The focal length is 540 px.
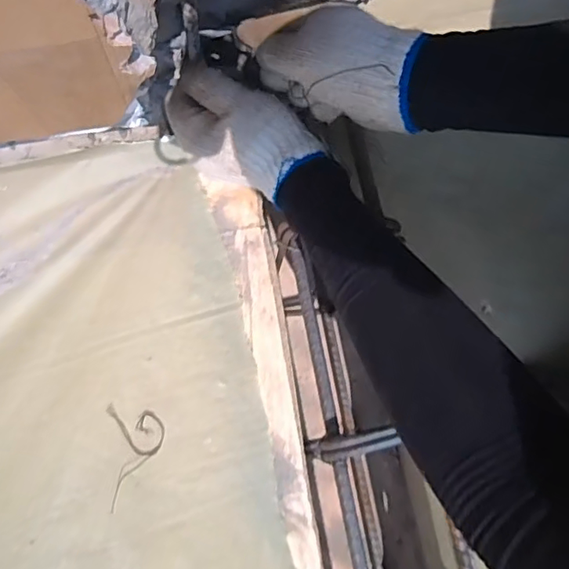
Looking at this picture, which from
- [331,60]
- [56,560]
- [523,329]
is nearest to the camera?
[331,60]

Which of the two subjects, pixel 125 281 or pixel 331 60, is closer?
pixel 331 60

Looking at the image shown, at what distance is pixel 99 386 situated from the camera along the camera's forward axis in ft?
1.512

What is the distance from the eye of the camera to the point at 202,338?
474 millimetres

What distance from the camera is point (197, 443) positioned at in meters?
0.472

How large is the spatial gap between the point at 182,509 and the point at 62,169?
30.3 cm

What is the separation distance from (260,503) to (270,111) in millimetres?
313

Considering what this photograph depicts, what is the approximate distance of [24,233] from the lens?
47.5 cm

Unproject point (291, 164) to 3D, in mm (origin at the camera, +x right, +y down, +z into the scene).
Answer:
(4, -91, 399)

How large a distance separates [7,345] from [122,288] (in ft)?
0.366

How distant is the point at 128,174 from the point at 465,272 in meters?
0.325

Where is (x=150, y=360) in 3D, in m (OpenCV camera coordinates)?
(-0.117, 0.061, 0.471)

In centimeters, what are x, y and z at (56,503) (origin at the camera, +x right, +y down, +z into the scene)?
(-18.3, 16.7, 45.0)

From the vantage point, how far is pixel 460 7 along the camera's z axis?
548 millimetres

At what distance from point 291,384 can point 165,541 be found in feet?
0.505

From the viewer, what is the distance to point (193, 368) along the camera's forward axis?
1.565 ft

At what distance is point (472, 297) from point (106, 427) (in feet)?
1.107

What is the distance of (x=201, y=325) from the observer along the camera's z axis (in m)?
0.475

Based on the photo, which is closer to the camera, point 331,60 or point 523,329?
point 331,60

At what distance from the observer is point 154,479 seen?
0.463m

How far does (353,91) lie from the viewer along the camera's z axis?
346 mm

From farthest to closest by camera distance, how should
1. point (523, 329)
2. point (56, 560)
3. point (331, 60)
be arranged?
1. point (523, 329)
2. point (56, 560)
3. point (331, 60)
